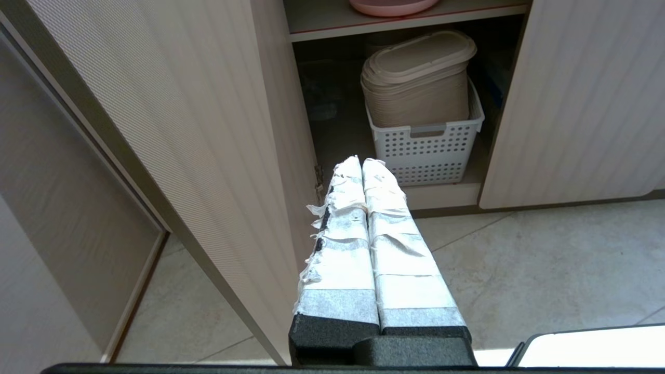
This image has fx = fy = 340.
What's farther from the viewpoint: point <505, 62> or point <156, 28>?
point <505, 62>
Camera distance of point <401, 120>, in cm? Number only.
76.5
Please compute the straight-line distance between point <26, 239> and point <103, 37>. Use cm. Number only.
61.1
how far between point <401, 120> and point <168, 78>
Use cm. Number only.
60.5
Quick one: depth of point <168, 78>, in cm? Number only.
22.8
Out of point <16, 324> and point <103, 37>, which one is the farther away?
point <16, 324>
